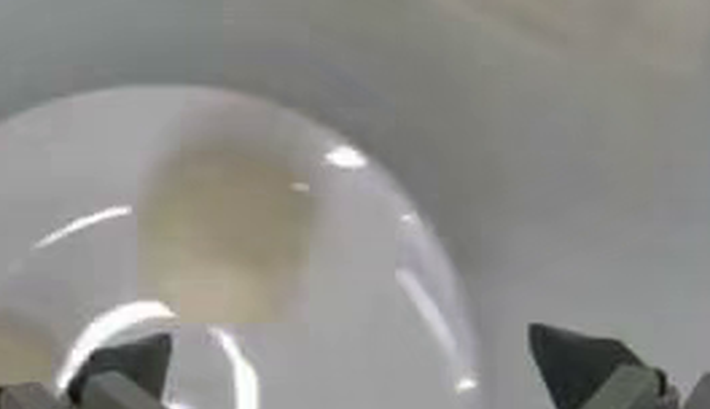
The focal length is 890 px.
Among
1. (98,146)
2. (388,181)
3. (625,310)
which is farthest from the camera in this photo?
(625,310)

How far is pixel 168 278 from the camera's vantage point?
1.383 ft

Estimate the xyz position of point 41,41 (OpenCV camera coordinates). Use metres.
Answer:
(-0.143, -0.074, 0.392)

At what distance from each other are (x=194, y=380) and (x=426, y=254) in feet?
0.426

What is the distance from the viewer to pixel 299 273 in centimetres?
44.1

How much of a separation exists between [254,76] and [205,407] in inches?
6.41

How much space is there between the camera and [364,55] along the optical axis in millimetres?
450

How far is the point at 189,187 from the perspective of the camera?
1.357 ft

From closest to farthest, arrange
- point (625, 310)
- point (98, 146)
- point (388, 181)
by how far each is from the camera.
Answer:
point (98, 146) < point (388, 181) < point (625, 310)

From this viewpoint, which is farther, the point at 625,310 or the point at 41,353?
the point at 625,310

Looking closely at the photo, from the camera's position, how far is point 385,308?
0.448 meters

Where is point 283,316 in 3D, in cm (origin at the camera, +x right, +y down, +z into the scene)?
(-3.6, 5.5, 44.4)

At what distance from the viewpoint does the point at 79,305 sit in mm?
409

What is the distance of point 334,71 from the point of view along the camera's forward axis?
0.445 meters

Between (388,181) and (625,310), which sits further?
(625,310)

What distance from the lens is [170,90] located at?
15.38 inches

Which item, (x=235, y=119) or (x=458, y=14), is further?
(x=458, y=14)

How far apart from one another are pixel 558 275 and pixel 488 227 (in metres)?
0.054

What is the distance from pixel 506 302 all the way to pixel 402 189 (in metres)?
0.092

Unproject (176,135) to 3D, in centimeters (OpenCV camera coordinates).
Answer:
(-8.2, -3.1, 39.8)

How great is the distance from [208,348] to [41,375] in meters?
0.078

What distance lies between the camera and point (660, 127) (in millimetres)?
522

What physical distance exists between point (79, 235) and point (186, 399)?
0.096 metres
